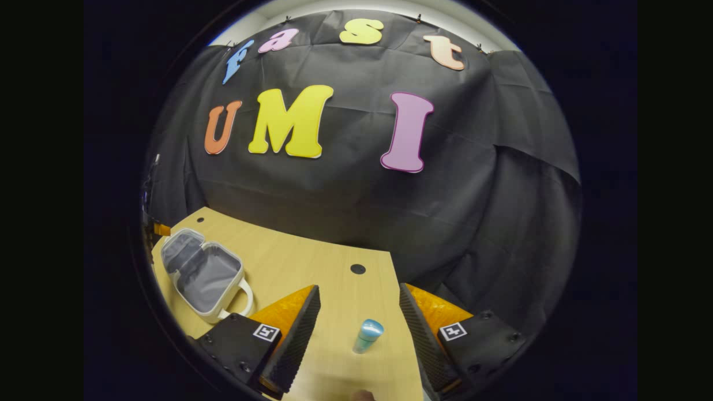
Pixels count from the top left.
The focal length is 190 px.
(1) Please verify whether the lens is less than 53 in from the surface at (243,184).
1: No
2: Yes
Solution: 2
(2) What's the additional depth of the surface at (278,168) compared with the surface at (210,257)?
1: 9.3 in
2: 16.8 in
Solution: 1
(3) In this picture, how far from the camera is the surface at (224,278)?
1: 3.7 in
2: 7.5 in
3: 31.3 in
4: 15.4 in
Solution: 4
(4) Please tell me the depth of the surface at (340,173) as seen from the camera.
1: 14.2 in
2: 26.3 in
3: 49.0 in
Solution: 2
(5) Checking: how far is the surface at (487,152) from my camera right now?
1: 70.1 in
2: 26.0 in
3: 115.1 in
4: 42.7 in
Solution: 2
